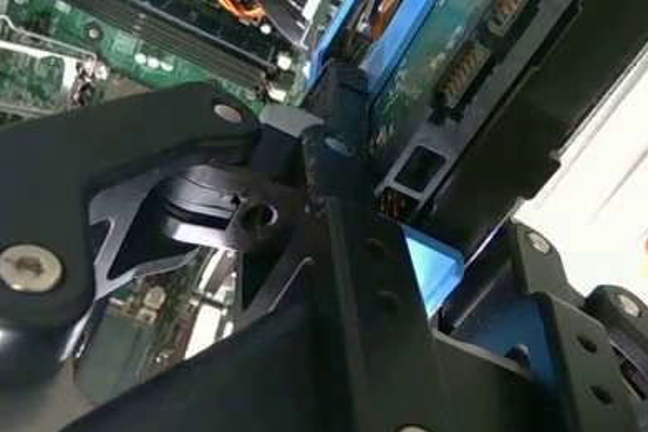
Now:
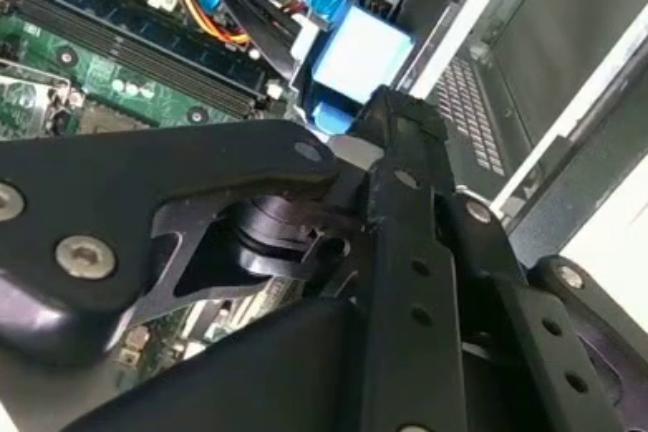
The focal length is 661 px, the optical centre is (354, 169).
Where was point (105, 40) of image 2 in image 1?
[129, 16]
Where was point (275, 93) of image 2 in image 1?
[285, 64]
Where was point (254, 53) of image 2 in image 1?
[265, 28]
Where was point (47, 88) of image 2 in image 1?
[75, 61]
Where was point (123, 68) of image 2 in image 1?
[145, 43]
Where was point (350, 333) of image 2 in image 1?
on the gripper
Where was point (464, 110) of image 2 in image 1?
hidden
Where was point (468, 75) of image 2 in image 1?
hidden
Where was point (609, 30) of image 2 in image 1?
hidden
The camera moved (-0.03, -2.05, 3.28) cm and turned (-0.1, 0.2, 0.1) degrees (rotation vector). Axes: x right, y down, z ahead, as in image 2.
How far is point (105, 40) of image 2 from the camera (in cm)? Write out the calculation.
In image 1: (129, 16)
Lens distortion: small
With the camera's turn undone = (129, 16) rotated by (0.1, -0.2, -0.1) degrees = (126, 15)
Shift in y = 15 - 40 = -25 px
Pixels from centre = 15 - 169 = -154 px
Depth = (focal length · move down - pixels from centre · move ahead) / shift = (661 · (-2.05) - (-154) · 3.28) / (-25) = (-1355.05 - (-505.12)) / (-25) = -849.93 / (-25) = 34.0 cm
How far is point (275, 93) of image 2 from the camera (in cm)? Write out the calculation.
In image 1: (285, 64)
Lens distortion: small
With the camera's turn undone = (285, 64) rotated by (0.1, -0.2, -0.1) degrees = (282, 63)
Shift in y = 63 - 93 = -30 px
Pixels from centre = 63 - 169 = -106 px
Depth = (focal length · move down - pixels from centre · move ahead) / shift = (661 · (-2.05) - (-106) · 3.28) / (-30) = (-1355.05 - (-347.68)) / (-30) = -1007.37 / (-30) = 33.6 cm
